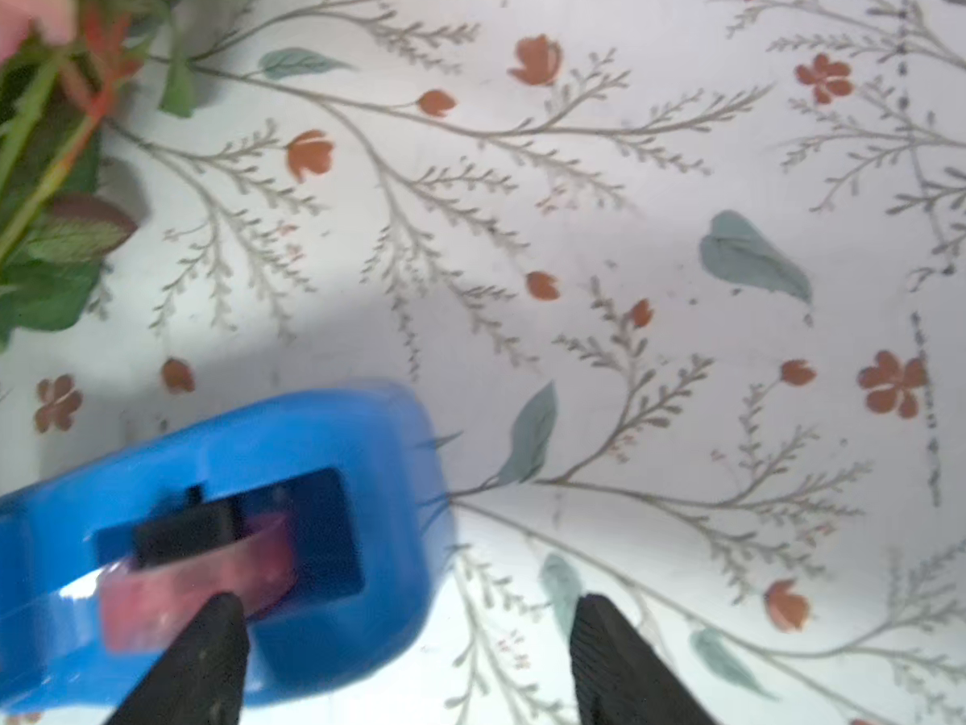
Along the tool axis, the blue tape dispenser sits beyond the tool tip by 1.9 centimeters.
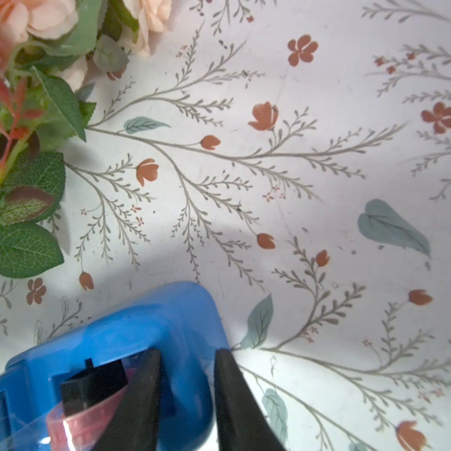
Along the tool axis, the blue dispenser sits beyond the tool tip by 0.6 centimeters.
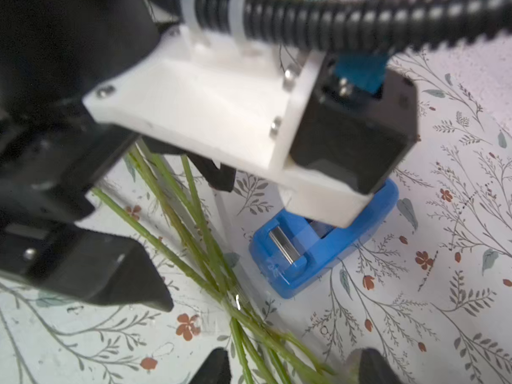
Along the tool axis, the blue tape dispenser sits beyond the tool tip by 10.2 centimeters.
